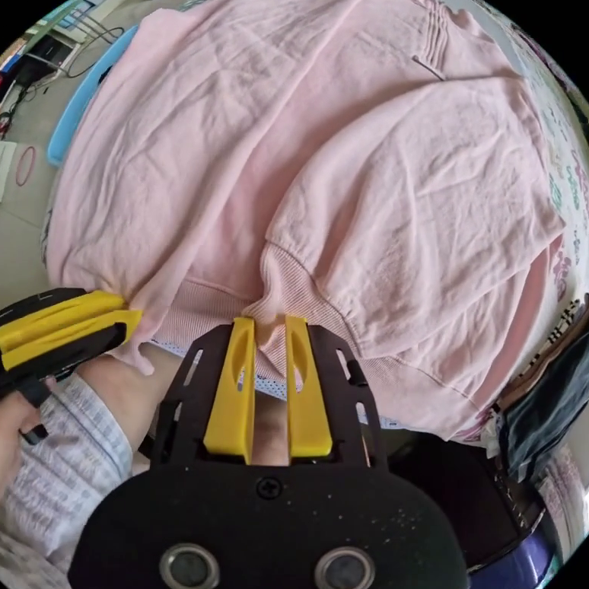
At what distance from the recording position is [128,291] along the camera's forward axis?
172mm

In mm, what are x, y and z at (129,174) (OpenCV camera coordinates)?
(-145, -116, 144)

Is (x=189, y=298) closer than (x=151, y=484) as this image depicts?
No

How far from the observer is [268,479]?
41 millimetres

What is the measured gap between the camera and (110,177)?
0.142 m

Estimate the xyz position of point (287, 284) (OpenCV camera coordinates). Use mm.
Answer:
(-6, -8, 185)

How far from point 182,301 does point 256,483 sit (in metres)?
0.182

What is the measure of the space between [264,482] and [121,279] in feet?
0.711

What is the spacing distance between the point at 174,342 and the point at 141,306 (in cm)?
5.0

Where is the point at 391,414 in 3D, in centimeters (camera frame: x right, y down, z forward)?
(14.1, 16.2, 25.3)

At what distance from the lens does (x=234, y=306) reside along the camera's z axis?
0.609ft

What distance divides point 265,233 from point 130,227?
12.7 centimetres

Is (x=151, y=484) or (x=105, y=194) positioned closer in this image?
(x=151, y=484)

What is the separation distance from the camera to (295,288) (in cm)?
19.0

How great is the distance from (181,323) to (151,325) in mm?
30

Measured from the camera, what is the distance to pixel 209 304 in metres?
0.187

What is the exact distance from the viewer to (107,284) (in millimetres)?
167

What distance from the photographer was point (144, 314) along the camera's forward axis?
0.563ft

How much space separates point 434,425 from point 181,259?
423mm

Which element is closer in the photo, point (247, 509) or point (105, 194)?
point (247, 509)

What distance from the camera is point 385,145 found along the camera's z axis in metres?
0.164
